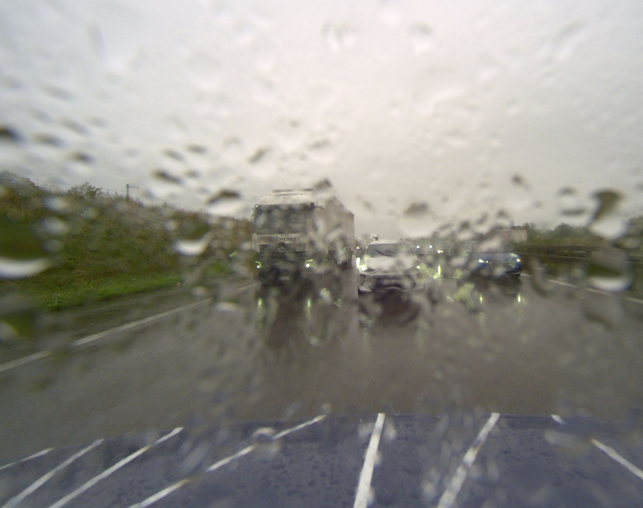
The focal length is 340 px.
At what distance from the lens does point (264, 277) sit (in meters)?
13.1

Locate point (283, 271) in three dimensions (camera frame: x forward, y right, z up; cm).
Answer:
(1306, -127, -63)

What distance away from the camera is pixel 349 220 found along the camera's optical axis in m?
24.3

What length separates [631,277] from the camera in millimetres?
8596

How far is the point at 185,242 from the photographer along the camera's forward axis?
24.7 meters

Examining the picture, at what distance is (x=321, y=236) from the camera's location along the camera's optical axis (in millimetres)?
13943

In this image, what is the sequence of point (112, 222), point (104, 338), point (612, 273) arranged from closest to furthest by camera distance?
point (104, 338), point (612, 273), point (112, 222)

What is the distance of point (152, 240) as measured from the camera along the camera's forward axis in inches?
902

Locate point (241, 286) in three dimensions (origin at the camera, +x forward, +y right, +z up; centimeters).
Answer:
(1473, -306, -131)

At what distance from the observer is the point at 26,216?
16.9 m

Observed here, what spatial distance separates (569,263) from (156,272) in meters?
19.8

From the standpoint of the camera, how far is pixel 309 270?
12928 millimetres

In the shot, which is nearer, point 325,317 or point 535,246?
point 325,317

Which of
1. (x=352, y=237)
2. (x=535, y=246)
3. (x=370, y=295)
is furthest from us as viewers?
(x=352, y=237)

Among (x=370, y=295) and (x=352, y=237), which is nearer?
(x=370, y=295)

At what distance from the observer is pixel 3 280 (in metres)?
13.4

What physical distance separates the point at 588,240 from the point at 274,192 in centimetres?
5355

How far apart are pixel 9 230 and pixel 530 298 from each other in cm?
1827

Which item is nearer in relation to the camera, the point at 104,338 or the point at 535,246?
the point at 104,338

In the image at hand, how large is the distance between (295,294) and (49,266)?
10240 millimetres

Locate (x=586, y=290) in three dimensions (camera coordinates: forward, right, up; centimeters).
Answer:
(941, 842, -117)

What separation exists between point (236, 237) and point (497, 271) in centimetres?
2703

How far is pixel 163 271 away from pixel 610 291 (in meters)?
20.5
